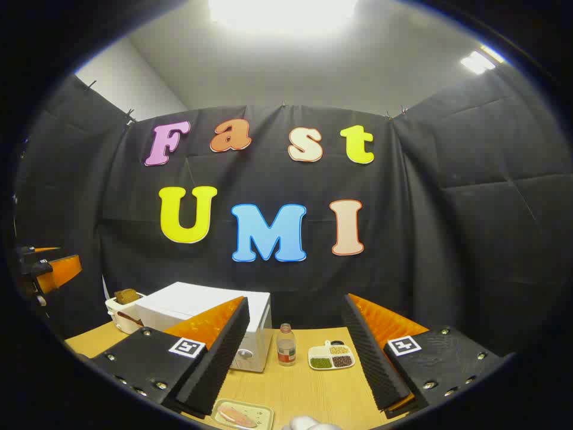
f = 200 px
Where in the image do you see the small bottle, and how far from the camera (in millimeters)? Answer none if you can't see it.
(286,345), 464 mm
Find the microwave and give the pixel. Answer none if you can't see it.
(192,307)
